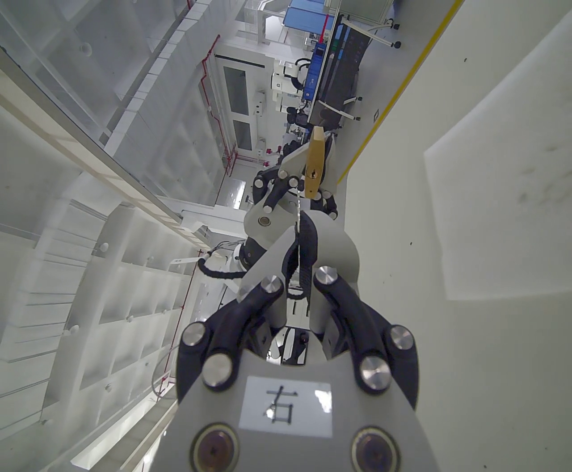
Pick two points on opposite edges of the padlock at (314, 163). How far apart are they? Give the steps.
Real size ≈ 5.4 cm
Endpoints: (311, 199), (319, 126)
Size in pixels = √((319 − 311)² + (199 − 126)²) = 73 px
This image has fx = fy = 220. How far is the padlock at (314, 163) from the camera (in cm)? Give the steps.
Depth = focal length × real size ÷ size in pixels = 220 × 5.4 ÷ 73 = 16.3 cm
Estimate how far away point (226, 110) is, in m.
5.563
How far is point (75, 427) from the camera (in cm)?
269.1
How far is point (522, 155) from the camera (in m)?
0.164
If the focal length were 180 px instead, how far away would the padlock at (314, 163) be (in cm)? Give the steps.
Depth = focal length × real size ÷ size in pixels = 180 × 5.4 ÷ 73 = 13.3 cm
